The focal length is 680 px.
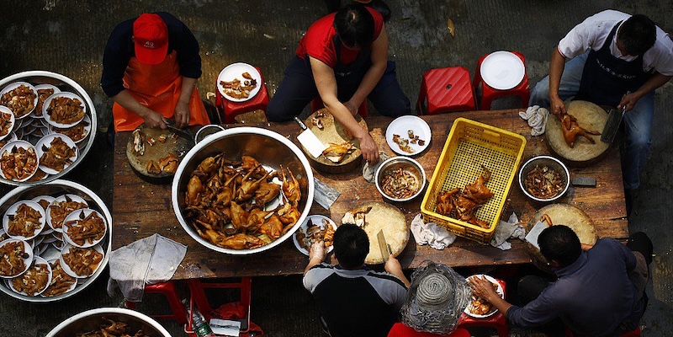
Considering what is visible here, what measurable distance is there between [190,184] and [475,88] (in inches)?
98.7

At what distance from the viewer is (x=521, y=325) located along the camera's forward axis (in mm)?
4195

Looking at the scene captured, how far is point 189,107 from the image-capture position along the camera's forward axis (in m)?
4.97

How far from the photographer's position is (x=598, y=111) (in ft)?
15.2

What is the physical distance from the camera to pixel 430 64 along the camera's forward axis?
6.04 meters

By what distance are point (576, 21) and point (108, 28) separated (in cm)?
424

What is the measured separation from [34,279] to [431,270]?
314 cm

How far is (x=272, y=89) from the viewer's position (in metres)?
5.95

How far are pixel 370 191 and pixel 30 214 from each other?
2.66 metres

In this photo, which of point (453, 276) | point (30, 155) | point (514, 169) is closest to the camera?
point (453, 276)

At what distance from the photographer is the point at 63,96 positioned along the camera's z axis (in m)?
5.47

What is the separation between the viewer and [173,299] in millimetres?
4836

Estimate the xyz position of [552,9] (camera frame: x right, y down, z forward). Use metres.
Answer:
(1.96, -1.44, 6.14)

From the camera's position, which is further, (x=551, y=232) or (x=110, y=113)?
(x=110, y=113)

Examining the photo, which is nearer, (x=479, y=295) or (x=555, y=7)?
(x=479, y=295)

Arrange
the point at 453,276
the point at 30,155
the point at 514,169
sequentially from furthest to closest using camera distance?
the point at 30,155 → the point at 514,169 → the point at 453,276

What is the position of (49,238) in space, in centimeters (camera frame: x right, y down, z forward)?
(-223, 55, 525)

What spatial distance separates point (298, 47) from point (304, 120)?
1.11 m

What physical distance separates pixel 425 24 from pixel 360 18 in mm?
1985

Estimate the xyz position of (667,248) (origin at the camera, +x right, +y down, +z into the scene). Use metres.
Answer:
(2.66, 0.65, 5.43)

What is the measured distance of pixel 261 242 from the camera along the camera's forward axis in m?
4.24

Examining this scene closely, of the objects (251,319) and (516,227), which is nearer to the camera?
(516,227)

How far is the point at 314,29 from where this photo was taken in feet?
15.7
